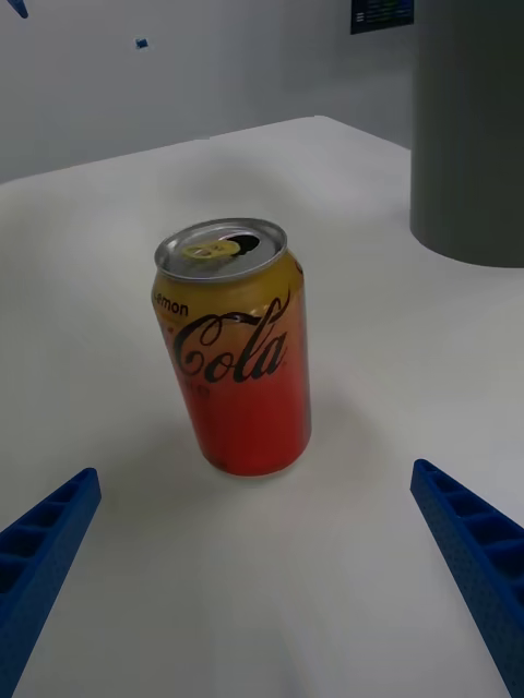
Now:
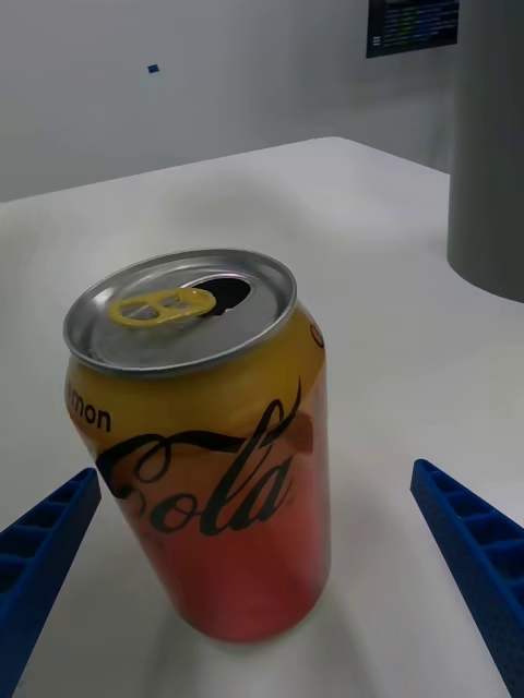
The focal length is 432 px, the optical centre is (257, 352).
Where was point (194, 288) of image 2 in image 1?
[227, 240]
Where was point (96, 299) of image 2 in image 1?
[169, 245]
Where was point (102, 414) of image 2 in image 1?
[182, 307]
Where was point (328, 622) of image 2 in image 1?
[309, 464]
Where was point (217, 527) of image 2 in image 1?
[243, 376]
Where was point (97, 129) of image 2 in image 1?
[88, 105]
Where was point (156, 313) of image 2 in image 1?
[209, 252]
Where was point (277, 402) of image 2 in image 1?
[277, 299]
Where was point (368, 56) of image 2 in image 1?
[352, 32]
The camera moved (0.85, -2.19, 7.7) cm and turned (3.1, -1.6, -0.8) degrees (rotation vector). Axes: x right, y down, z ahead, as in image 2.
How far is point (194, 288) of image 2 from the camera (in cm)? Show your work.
Match in image 1: (227, 240)
Lens distortion: small
Corrected for the turn = (227, 240) rotated by (-3.1, 1.6, 0.8) degrees = (241, 264)
Parallax in x = 241 - 194 = 47 px
Pixels from centre = 241 - 257 = -16 px
Depth = (focal length * move right - pixels from centre * move ahead) / parallax = (432 * 0.85 - (-16) * 7.7) / 47 = (367.2 - (-123.2)) / 47 = 490.4 / 47 = 10.4 cm
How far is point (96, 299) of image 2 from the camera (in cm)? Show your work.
Match in image 1: (169, 245)
Lens distortion: small
Corrected for the turn = (169, 245) rotated by (-3.1, 1.6, 0.8) degrees = (184, 269)
Parallax in x = 184 - 96 = 88 px
Pixels from centre = 184 - 257 = -73 px
Depth = (focal length * move right - pixels from centre * move ahead) / parallax = (432 * 0.85 - (-73) * 7.7) / 88 = (367.2 - (-562.1)) / 88 = 929.3 / 88 = 10.6 cm
